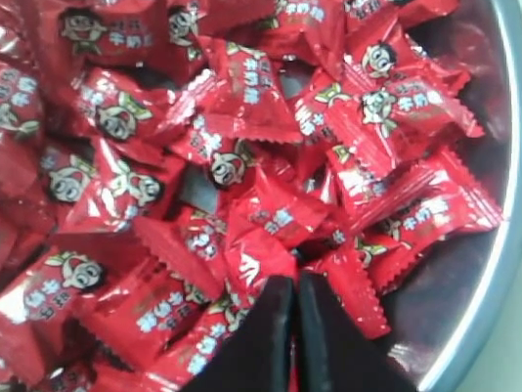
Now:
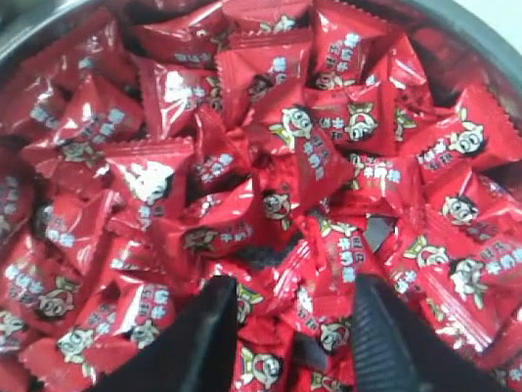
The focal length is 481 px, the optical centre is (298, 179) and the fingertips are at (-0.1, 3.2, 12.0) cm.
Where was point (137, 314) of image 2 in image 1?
out of view
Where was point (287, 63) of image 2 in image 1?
out of view
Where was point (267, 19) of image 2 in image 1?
out of view
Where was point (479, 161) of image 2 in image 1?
[406, 11]
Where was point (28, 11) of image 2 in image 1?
out of view
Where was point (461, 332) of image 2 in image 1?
[362, 172]
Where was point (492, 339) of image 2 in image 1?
[391, 170]
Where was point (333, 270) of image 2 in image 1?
[234, 87]
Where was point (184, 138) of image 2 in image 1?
out of view
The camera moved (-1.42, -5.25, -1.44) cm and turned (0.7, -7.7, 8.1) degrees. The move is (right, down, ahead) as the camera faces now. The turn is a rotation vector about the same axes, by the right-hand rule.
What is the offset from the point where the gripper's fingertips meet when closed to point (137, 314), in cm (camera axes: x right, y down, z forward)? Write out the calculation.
Same point in image 1: out of view, so can't triangulate
Depth ≈ 15.2 cm
Right of the camera = (x - centre x) * depth / focal length = (137 - 298) * 15.2 / 481 = -5.1 cm
Down from the camera = (y - centre y) * depth / focal length = (314 - 179) * 15.2 / 481 = 4.3 cm
Offset = (right, down, depth) - fingertips = (-5.1, 4.3, 15.2) - (-0.1, 3.2, 12.0) = (-5.0, 1.1, 3.2) cm
Between the fingers? no
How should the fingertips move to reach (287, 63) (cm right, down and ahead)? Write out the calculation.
Same point in image 1: out of view, so can't triangulate
Depth ≈ 16.9 cm
Right of the camera = (x - centre x) * depth / focal length = (287 - 298) * 16.9 / 481 = -0.4 cm
Down from the camera = (y - centre y) * depth / focal length = (63 - 179) * 16.9 / 481 = -4.1 cm
Offset = (right, down, depth) - fingertips = (-0.4, -4.1, 16.9) - (-0.1, 3.2, 12.0) = (-0.3, -7.3, 4.9) cm
Between the fingers? no
